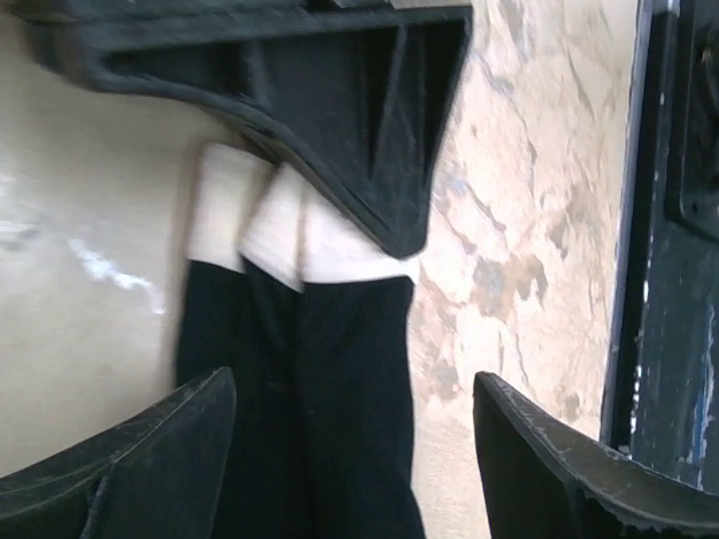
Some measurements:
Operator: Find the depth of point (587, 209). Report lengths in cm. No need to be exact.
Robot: 29 centimetres.
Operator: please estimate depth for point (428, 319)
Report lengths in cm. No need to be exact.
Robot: I'd estimate 23 centimetres.
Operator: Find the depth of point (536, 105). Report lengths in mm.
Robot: Approximately 273 millimetres.
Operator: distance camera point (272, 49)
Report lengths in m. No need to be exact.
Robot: Roughly 0.14 metres.
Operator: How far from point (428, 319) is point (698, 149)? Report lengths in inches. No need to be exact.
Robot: About 9 inches apart.
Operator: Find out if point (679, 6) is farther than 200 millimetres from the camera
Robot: yes
